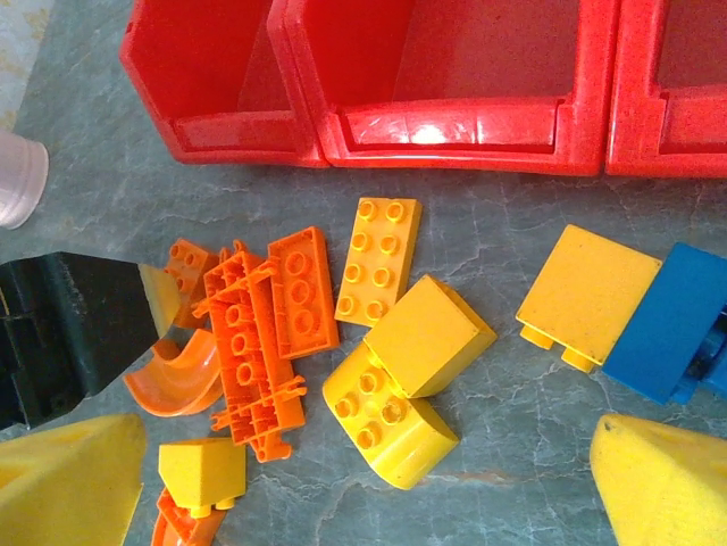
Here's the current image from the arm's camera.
(1) What's the camera depth reading for the bin fronts at x=443, y=125, in cm? Roughly is fine.
Solution: 18
(2) Along the viewing direction, how far away is the blue brick at x=670, y=324, in cm? Roughly is fine.
Solution: 14
(3) to point at the bin fronts at x=443, y=125 how must the gripper move in left right and up down
Answer in cm. Roughly is fine.
Solution: 3 right, 5 up
(4) Is the target, the blue brick at x=670, y=324, left or right of where the fingers are?
Solution: right
